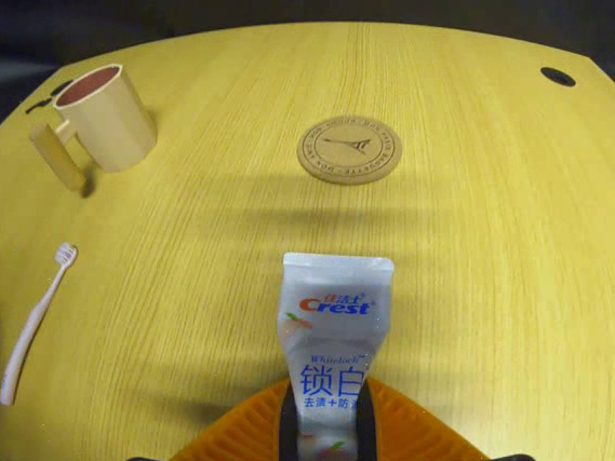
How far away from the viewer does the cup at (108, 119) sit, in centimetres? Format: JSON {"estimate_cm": 26.9}
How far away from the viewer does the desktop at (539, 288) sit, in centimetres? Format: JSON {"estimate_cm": 21.0}
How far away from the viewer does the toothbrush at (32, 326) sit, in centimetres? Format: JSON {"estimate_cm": 21.7}
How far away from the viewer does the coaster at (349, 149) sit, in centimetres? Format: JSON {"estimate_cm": 30.3}
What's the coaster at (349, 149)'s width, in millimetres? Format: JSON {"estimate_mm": 94}
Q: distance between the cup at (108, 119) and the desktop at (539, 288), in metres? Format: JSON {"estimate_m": 0.397}
